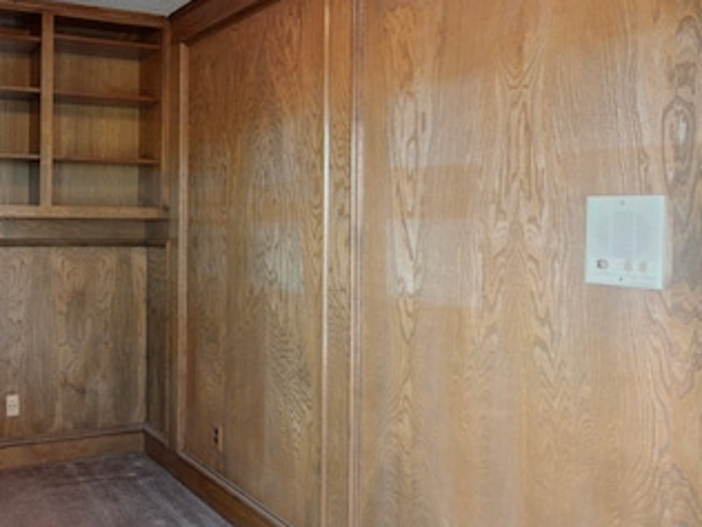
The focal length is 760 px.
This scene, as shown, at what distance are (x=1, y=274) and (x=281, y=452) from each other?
1.77 m

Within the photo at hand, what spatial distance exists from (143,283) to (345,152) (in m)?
1.96

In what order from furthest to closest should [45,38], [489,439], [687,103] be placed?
1. [45,38]
2. [489,439]
3. [687,103]

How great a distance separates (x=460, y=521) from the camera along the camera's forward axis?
2.17 m

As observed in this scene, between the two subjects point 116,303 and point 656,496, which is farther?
point 116,303

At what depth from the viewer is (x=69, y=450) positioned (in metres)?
3.86

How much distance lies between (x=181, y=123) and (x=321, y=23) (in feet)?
4.11

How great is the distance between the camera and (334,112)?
8.41ft

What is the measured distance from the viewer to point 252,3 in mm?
2981

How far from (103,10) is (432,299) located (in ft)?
7.84

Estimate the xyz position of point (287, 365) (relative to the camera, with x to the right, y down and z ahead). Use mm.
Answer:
(-249, 383, 2896)

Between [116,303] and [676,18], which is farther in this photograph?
[116,303]

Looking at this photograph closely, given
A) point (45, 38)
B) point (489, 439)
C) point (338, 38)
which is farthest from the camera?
point (45, 38)

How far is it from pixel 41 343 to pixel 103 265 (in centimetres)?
52

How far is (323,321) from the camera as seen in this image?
2655 mm

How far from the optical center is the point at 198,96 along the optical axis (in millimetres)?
3515

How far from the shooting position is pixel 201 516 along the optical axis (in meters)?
3.28

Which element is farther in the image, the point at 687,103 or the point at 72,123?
the point at 72,123

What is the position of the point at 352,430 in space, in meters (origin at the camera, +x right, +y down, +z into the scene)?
(-0.01, 0.53, 2.52)

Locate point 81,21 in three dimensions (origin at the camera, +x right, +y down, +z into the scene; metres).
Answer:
(-1.39, -1.25, 3.65)

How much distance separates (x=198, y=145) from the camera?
3528mm

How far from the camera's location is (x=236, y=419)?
3.25 meters

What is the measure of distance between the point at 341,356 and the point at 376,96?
865 mm
